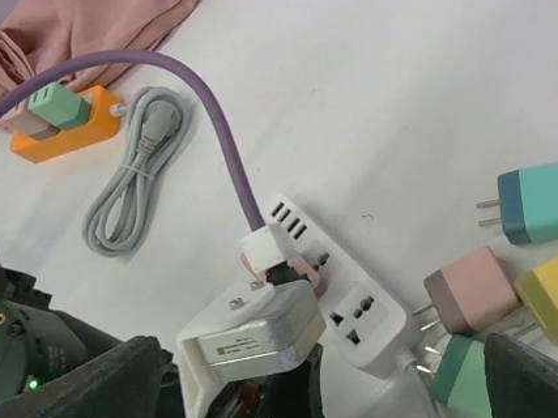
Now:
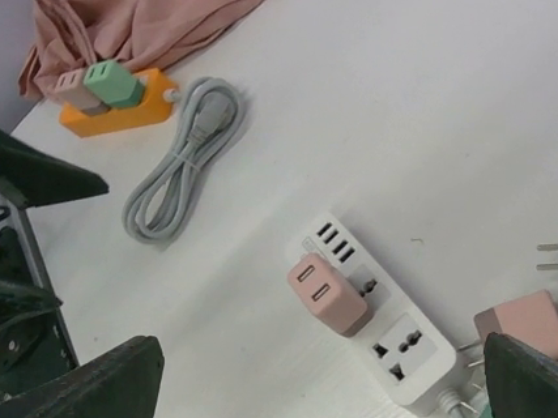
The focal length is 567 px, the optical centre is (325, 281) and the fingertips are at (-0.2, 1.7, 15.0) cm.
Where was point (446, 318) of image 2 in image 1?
[398, 284]
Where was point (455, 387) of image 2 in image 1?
[408, 346]
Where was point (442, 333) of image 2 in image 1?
[394, 298]
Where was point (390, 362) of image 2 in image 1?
[346, 329]
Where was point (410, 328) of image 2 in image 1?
[363, 294]
